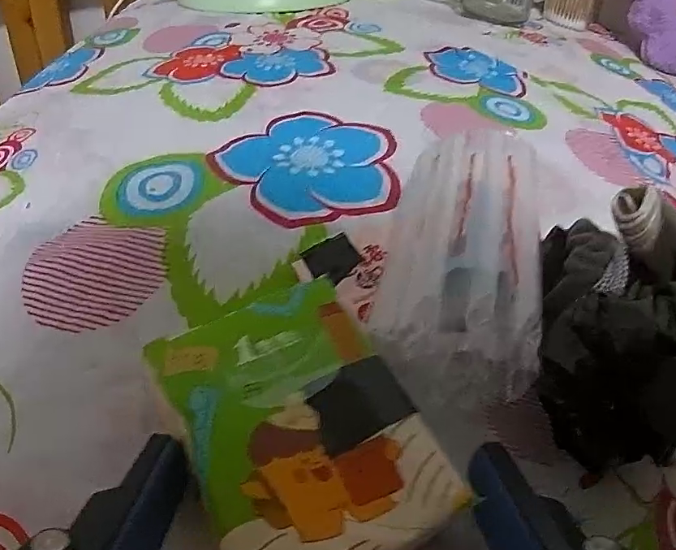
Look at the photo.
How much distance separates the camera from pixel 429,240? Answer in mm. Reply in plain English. Looking through the camera, pixel 429,240 is about 142 mm away.
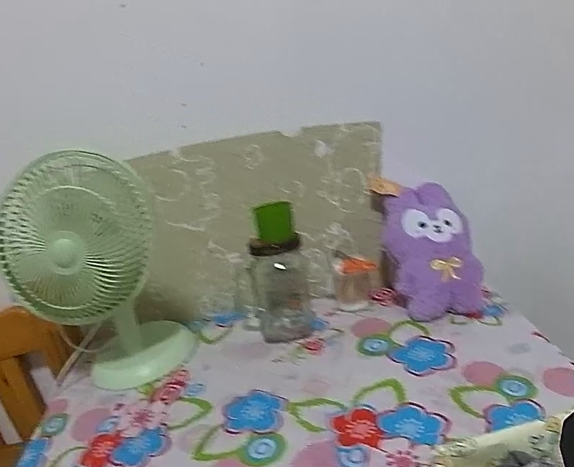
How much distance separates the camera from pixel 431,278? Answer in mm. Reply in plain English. Looking through the camera, pixel 431,278 is about 603 mm away.
